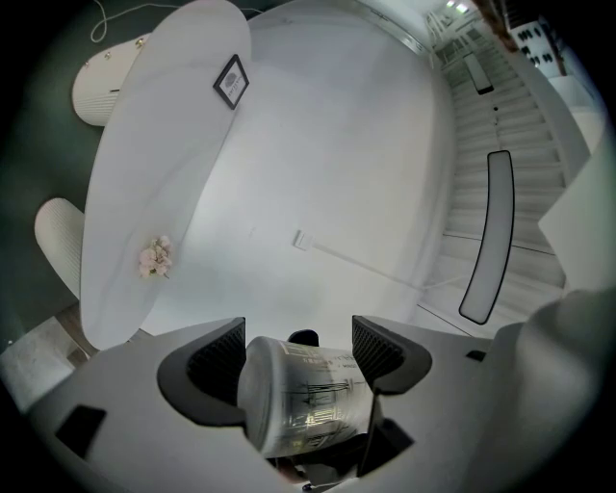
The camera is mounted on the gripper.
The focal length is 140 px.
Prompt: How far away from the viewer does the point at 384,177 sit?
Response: The depth is 94 centimetres.

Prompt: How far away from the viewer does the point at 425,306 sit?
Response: The depth is 110 centimetres.

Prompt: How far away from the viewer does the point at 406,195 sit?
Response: The depth is 98 centimetres.

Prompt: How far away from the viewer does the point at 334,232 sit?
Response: The depth is 92 centimetres.

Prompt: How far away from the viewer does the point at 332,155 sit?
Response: The depth is 82 centimetres.

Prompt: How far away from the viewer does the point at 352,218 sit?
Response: The depth is 92 centimetres.

